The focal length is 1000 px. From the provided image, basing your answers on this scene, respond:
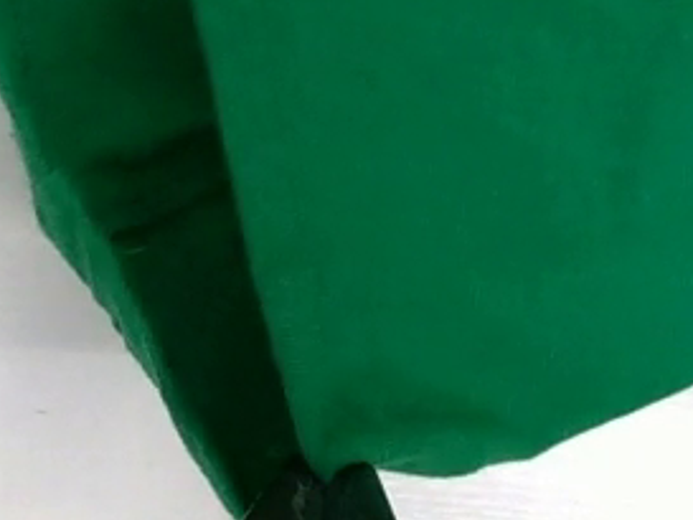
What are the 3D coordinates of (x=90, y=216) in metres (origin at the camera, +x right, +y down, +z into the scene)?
(-0.049, -0.008, 0.193)

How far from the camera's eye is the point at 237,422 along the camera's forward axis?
192mm

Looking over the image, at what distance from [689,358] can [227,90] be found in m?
0.123

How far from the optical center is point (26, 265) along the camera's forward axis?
0.671 ft

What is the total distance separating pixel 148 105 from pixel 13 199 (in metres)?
0.033

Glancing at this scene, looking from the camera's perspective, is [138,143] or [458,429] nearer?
[138,143]

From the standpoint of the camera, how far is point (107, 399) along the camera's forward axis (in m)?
0.216

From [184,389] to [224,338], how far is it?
0.53 inches

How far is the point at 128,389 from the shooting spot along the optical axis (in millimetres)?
217

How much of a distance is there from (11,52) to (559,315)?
124 mm

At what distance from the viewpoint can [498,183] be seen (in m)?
0.212

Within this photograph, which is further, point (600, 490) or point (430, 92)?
point (600, 490)

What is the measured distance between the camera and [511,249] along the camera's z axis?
21.6 cm

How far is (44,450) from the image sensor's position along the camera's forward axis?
0.708 ft

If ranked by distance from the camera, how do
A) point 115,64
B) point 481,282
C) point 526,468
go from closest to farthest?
point 115,64, point 481,282, point 526,468

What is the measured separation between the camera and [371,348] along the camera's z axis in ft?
0.704

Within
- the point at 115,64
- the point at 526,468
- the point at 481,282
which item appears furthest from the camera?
the point at 526,468

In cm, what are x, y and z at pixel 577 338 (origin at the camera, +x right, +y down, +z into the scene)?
(5.2, 1.8, 22.4)

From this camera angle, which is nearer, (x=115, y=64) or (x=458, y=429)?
(x=115, y=64)

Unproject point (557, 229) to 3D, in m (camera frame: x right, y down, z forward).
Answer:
(0.046, -0.006, 0.216)

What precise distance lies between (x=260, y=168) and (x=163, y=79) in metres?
0.025

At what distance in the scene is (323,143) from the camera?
205 millimetres

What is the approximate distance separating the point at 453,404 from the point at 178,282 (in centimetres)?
6.8
